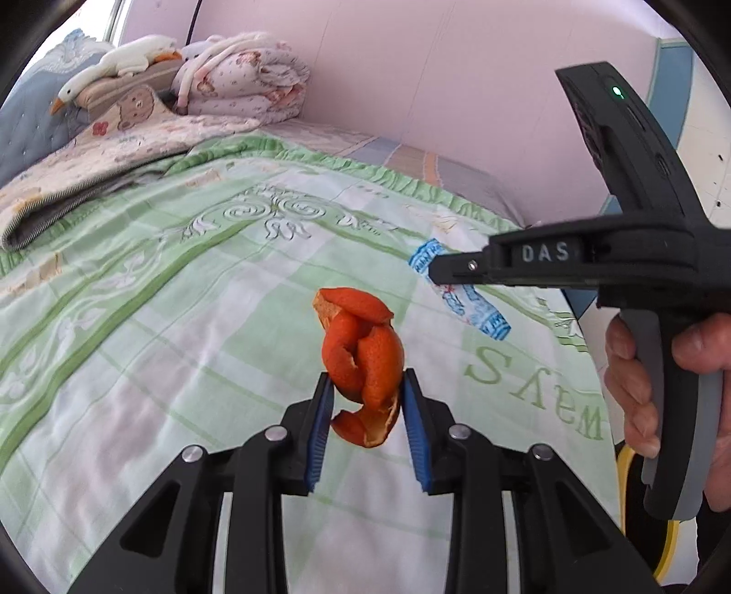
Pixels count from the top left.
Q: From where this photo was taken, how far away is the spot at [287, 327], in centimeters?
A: 23.0 cm
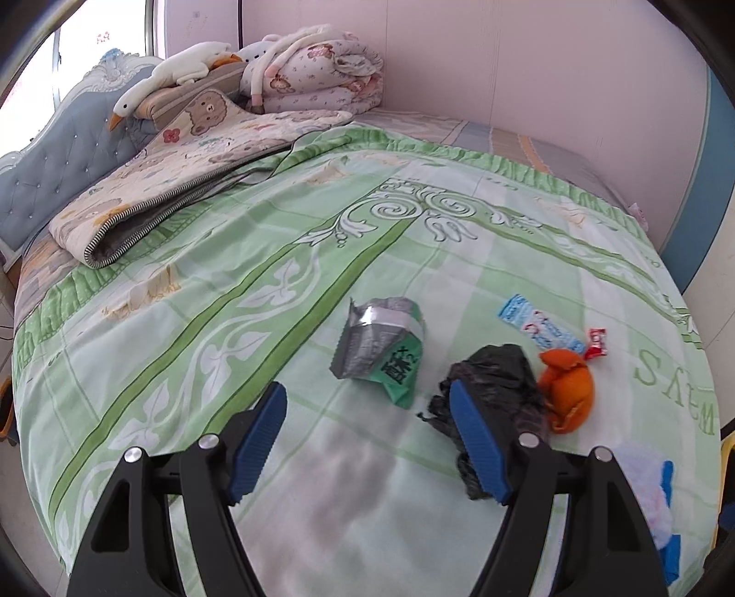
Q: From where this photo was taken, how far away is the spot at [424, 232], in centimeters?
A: 31.9 cm
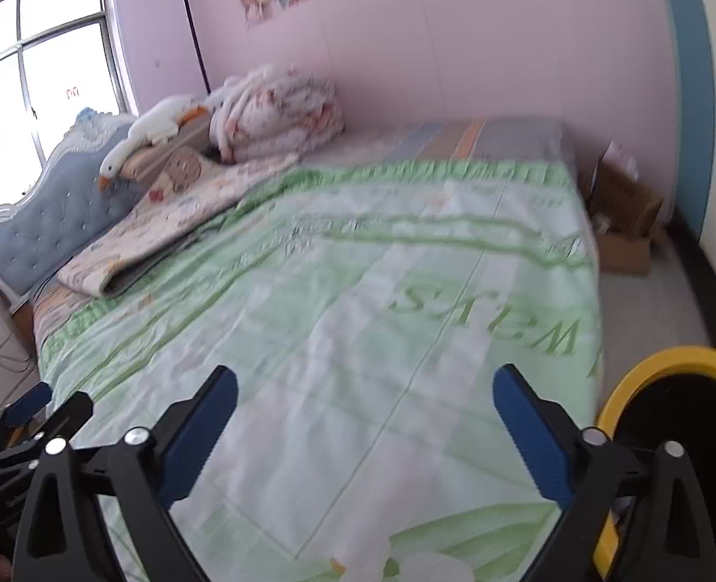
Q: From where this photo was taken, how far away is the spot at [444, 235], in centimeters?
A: 49.7 cm
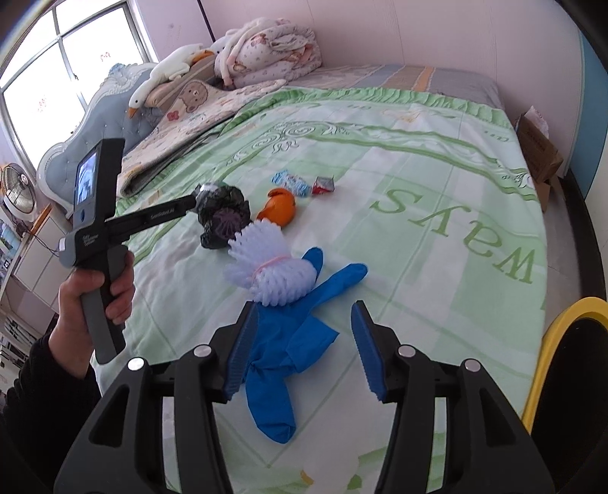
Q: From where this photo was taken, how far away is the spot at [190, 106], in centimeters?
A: 117.9 cm
